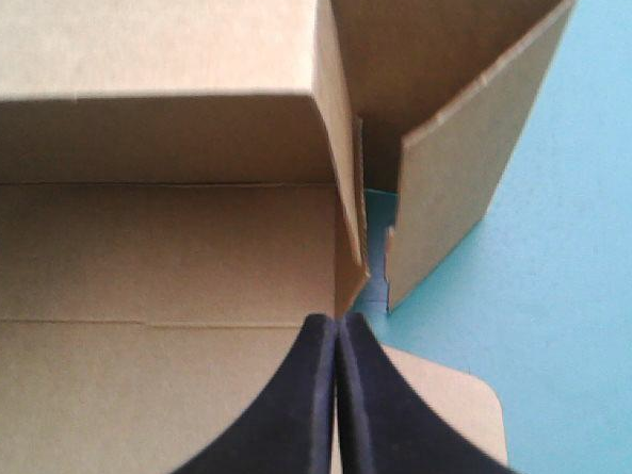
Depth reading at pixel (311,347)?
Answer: Approximately 4.0 inches.
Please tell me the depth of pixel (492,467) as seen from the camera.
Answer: Approximately 2.6 inches.
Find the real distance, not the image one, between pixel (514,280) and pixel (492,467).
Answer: Approximately 11.3 inches.
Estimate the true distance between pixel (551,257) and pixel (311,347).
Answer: Approximately 11.1 inches.
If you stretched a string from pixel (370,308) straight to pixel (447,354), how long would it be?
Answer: Approximately 2.1 inches.
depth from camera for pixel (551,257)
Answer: Approximately 13.3 inches.
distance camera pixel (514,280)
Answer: Approximately 13.1 inches.
